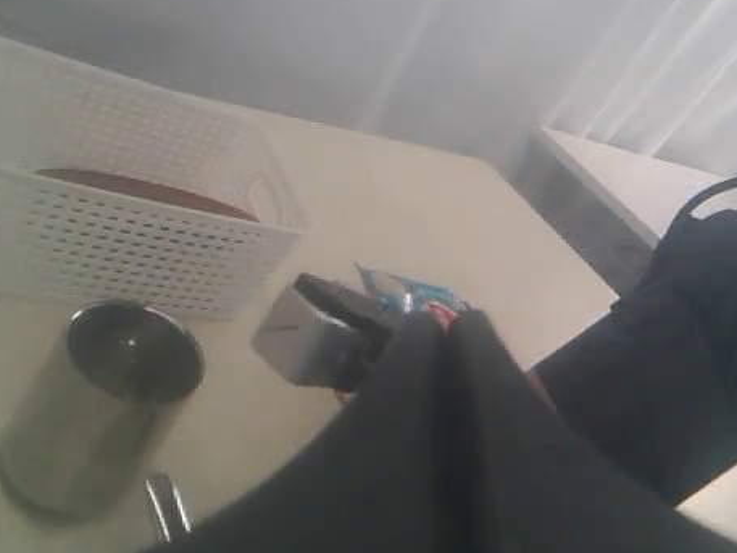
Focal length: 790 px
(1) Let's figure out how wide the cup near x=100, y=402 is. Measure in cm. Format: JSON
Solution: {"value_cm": 5.8}
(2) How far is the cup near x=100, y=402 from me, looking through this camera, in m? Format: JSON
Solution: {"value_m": 0.335}
